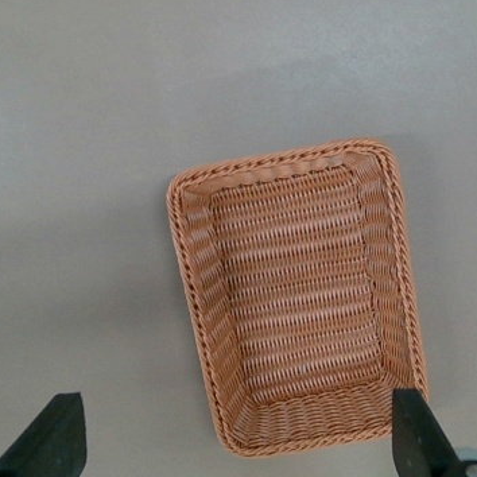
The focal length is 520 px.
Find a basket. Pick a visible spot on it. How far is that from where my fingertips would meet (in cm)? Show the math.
Where the fingertips would meet: pixel (239, 399), depth ≈ 16.4 cm
Basket: pixel (290, 237), depth ≈ 60.9 cm
Ahead = object depth - fingertip depth = 60.9 - 16.4 = 44.5 cm
Right of the fingertips ≈ 3.0 cm
Down from the fingertips ≈ -2.7 cm
Straight-line distance = sqrt(ahead^2 + right^2 + down^2) = sqrt(44.5^2 + 3.0^2 + (-2.7)^2) = 44.7 cm
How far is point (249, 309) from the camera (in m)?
0.625
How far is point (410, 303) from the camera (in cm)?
55.9
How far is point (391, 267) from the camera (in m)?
0.567
